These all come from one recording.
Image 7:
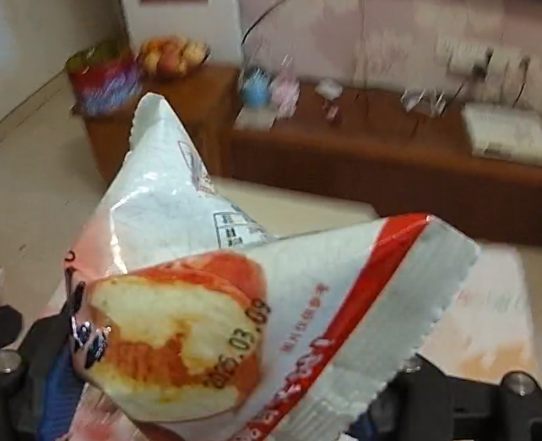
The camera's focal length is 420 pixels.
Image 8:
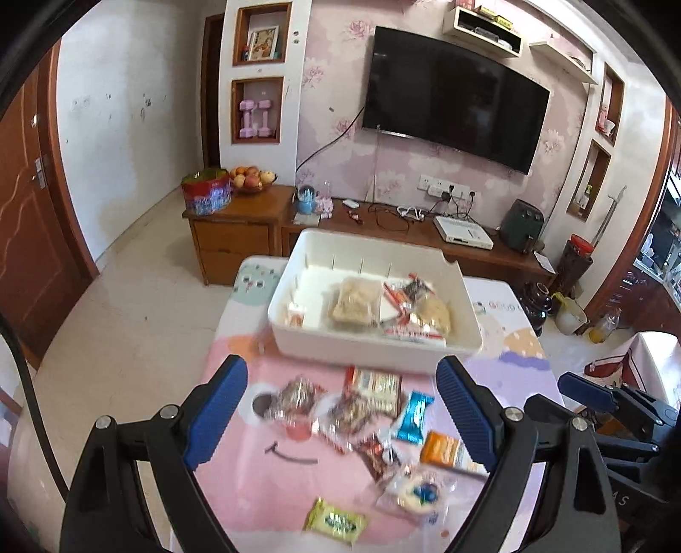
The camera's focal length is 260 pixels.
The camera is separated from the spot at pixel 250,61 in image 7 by 1.545 m.
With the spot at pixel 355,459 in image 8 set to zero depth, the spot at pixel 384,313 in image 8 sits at 0.193 m.
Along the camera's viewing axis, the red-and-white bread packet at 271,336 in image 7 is 0.072 m out.
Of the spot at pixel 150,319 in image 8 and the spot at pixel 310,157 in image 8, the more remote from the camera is the spot at pixel 310,157 in image 8.
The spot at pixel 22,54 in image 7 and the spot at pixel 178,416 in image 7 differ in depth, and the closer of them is the spot at pixel 178,416 in image 7.
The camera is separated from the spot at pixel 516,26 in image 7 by 1.176 m.
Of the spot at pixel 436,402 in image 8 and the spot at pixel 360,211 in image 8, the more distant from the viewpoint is the spot at pixel 360,211 in image 8.
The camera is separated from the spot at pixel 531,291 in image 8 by 1.194 m.
